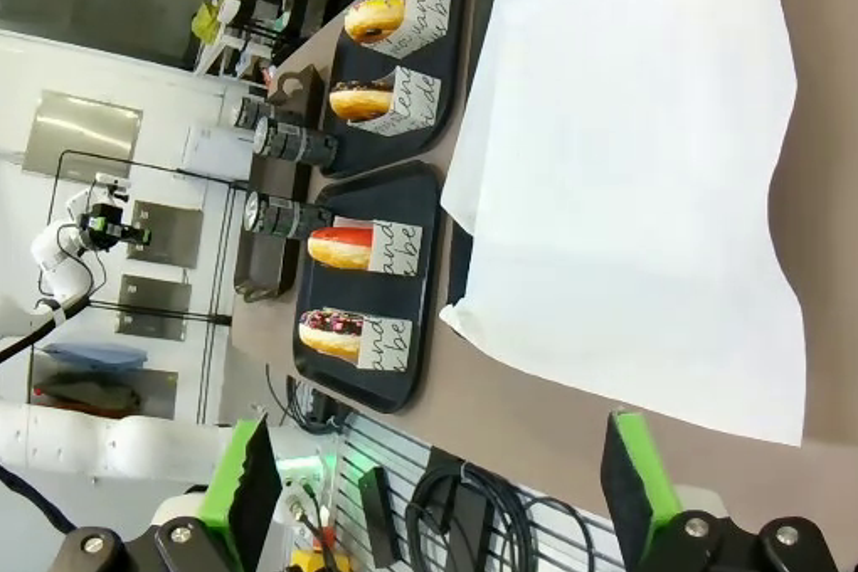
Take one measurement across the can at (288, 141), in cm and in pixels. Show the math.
Real span ~ 11.5 cm
Opposite edges: (254, 134), (336, 151)
Span in the image = sqrt((336 - 254)**2 + (151 - 134)**2) = 84 px
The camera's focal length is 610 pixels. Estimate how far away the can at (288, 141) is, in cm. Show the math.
Distance = focal length * real span / span in the image = 610 * 11.5 / 84 = 83.5 cm
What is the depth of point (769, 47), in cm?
28.8
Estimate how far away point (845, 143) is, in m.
0.27
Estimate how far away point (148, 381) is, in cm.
382.4
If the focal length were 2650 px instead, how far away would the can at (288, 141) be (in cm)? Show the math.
Distance = focal length * real span / span in the image = 2650 * 11.5 / 84 = 362.8 cm
